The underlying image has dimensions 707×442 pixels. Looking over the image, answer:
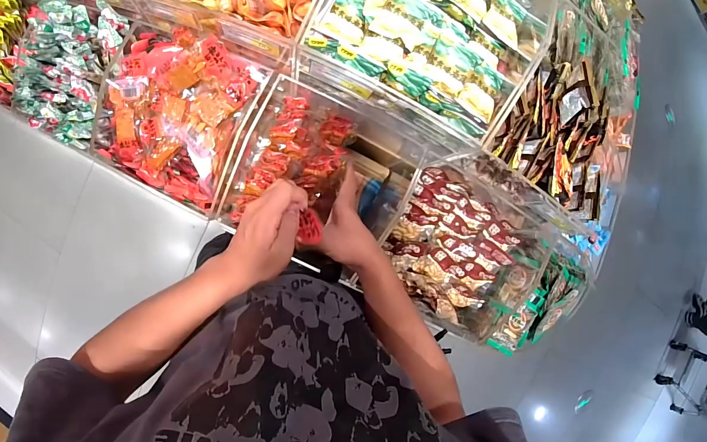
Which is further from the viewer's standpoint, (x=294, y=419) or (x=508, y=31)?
(x=508, y=31)

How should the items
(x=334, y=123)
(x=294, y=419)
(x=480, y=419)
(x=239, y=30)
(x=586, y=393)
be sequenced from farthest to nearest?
(x=586, y=393) → (x=334, y=123) → (x=239, y=30) → (x=480, y=419) → (x=294, y=419)

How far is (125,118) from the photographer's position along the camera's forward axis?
0.450 meters

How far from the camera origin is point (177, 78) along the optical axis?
0.430m

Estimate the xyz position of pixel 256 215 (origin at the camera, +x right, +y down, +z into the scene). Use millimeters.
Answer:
(-103, -6, 376)

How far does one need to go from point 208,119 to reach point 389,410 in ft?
1.323

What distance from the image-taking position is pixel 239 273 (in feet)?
1.263

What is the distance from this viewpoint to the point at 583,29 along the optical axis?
0.435 m

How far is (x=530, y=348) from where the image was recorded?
1.848 meters

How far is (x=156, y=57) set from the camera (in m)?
0.439

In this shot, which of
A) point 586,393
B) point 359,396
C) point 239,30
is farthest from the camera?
point 586,393

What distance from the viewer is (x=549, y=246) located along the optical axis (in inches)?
22.82

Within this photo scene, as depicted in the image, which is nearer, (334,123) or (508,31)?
(508,31)

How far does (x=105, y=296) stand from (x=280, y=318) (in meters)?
1.355

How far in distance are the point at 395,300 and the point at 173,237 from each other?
1245 mm

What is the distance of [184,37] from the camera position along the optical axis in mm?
402

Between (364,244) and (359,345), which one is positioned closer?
(359,345)

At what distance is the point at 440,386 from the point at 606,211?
628 millimetres

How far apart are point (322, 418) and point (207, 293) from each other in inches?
8.00

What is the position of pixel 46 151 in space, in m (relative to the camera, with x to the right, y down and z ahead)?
(-1.381, -0.337, 1.186)

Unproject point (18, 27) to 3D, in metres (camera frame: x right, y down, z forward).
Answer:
(-0.684, -0.428, 0.425)

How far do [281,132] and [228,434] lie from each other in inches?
16.05

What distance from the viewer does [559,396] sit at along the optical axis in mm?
1913
